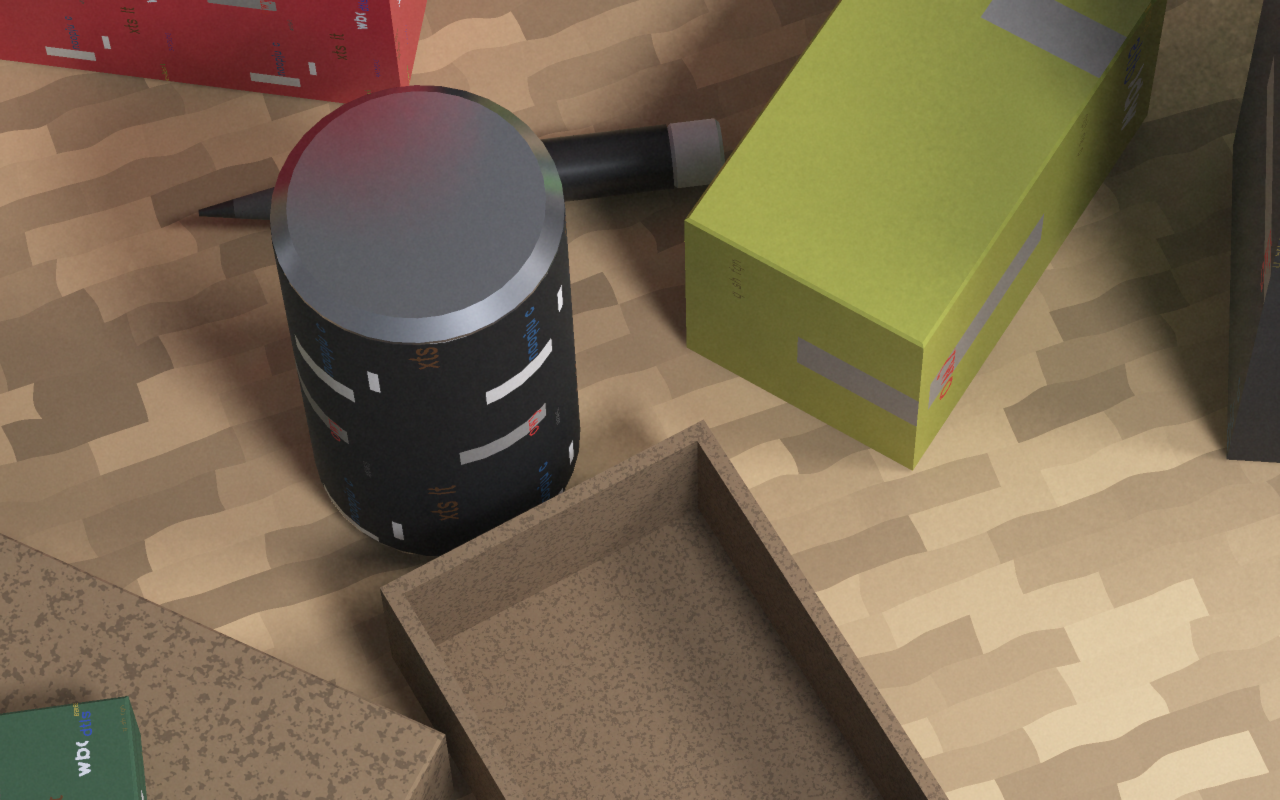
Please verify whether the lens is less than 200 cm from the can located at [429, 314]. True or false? true
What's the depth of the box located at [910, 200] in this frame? 101.9 cm
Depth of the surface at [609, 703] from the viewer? 103.3 cm
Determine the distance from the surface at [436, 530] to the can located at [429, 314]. 10.2 cm
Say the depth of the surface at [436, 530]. 103.5 cm
